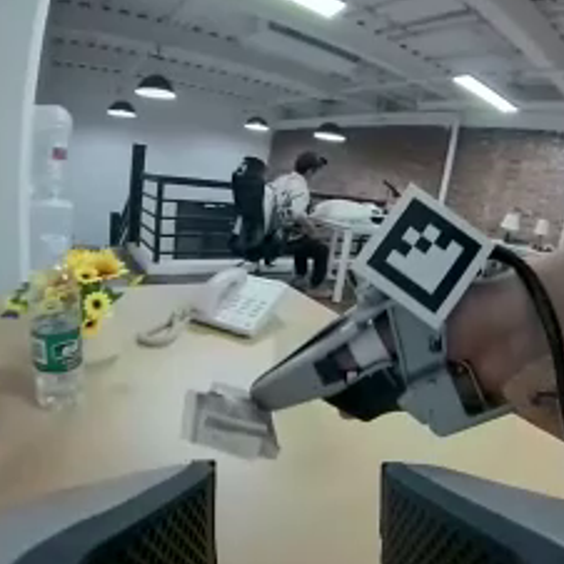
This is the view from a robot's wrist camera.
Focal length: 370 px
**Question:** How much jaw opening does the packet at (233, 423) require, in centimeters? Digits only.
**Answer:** 4.7

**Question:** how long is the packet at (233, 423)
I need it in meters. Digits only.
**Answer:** 0.067

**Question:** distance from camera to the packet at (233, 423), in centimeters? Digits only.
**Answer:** 26.1

